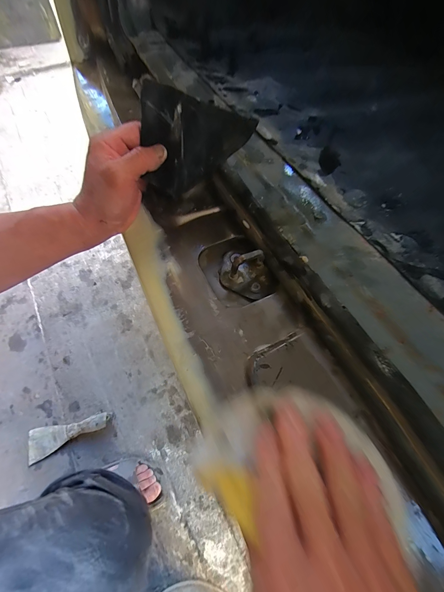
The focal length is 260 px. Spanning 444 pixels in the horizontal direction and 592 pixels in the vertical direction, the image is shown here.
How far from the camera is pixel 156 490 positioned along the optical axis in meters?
0.567

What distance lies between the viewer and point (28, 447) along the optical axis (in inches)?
24.02

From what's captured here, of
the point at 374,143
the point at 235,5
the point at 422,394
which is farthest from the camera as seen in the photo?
the point at 235,5

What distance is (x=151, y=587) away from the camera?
1.657 ft

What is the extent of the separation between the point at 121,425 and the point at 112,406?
5.1 centimetres

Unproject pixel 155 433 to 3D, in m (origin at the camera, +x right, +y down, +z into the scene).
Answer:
(-0.159, 0.330, 0.635)

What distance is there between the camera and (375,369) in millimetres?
195

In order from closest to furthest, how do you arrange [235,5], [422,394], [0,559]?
[422,394]
[0,559]
[235,5]

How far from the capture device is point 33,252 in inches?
10.85

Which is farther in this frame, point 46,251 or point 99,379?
point 99,379

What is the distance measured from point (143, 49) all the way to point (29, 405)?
804 millimetres

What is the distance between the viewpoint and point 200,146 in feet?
0.878

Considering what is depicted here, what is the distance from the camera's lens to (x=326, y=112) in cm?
37.4

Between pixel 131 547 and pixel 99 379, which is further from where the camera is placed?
pixel 99 379

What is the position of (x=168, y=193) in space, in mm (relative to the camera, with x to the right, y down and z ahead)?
(-64, -121, 313)

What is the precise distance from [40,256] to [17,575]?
28.0 cm

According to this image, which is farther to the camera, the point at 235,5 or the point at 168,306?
the point at 235,5

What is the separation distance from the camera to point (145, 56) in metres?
0.462

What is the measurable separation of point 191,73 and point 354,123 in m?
0.264

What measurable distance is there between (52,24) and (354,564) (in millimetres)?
2431

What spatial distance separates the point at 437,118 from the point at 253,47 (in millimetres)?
349

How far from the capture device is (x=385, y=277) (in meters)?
0.225

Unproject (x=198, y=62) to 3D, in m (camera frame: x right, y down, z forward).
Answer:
(-0.038, -0.384, 0.434)
